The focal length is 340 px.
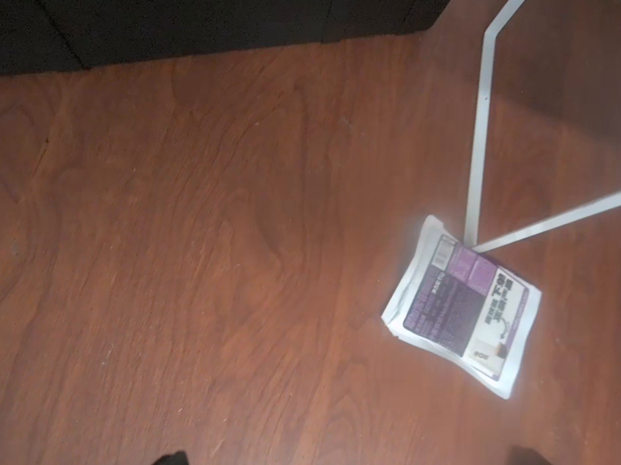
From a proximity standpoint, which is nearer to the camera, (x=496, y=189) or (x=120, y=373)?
(x=120, y=373)

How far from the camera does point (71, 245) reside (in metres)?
0.242

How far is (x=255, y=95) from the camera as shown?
28.1 cm

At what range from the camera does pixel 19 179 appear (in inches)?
9.74

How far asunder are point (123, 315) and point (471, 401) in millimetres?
264

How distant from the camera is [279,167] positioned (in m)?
0.272

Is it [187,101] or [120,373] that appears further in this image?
[187,101]

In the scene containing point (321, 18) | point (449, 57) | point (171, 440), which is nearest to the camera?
point (171, 440)

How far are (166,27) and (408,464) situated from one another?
12.87 inches

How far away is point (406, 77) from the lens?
1.000ft

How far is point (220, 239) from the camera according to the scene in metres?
0.254

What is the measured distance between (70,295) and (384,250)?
0.707 feet

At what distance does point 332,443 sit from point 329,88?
0.259m

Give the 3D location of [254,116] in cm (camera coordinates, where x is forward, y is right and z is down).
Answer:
(27.7, -4.0, -8.1)

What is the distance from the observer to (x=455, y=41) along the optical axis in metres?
0.321

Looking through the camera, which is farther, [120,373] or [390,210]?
[390,210]

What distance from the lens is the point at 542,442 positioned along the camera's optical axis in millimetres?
254

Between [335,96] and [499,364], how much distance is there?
0.799ft

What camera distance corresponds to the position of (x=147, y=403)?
22.7 centimetres

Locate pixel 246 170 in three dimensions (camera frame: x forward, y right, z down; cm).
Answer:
(26.7, -4.6, -4.1)

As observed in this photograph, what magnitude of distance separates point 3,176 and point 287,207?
178 millimetres

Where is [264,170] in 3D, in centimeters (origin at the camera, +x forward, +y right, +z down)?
(26.9, -3.3, -4.2)

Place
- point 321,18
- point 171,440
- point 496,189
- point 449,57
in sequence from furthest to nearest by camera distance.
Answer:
point 449,57
point 496,189
point 321,18
point 171,440
